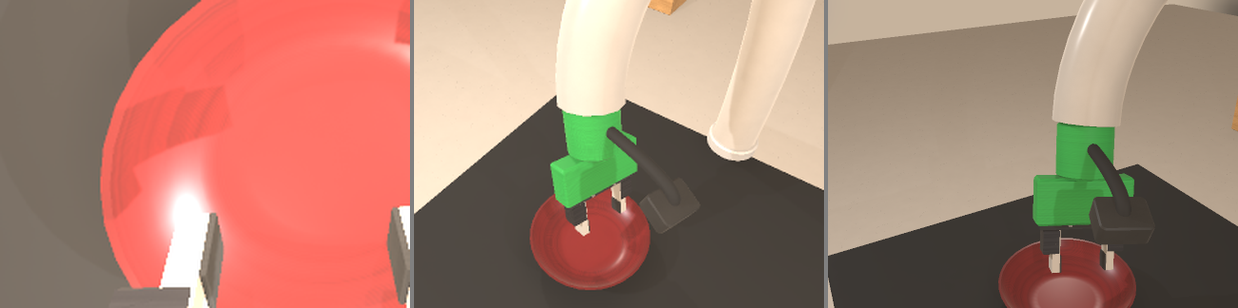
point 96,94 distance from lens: 17.2 cm
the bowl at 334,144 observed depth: 16.6 cm
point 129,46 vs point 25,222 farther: point 25,222
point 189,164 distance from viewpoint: 17.0 cm
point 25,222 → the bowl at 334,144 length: 12.8 cm
